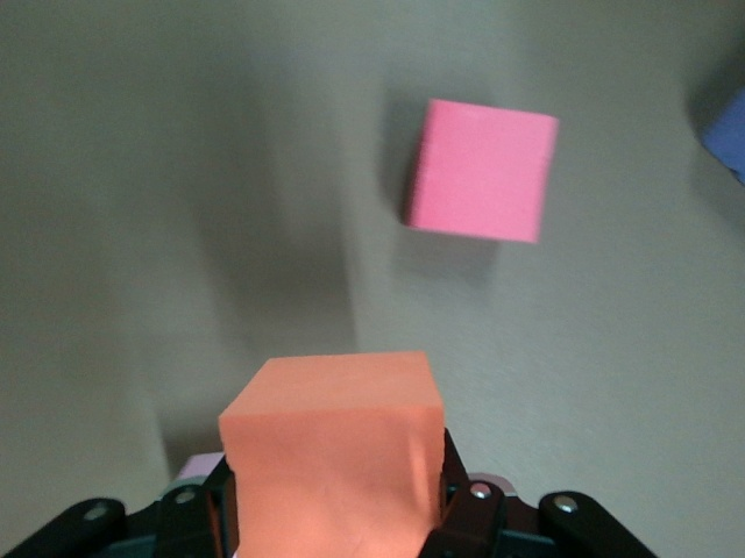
[request] Not the length, the width: how wide is the pink block at column 484, row 157?
[reply] 6.0 cm
[request] From the camera, how far is the orange block at column 334, row 450?
[reply] 12.2 cm
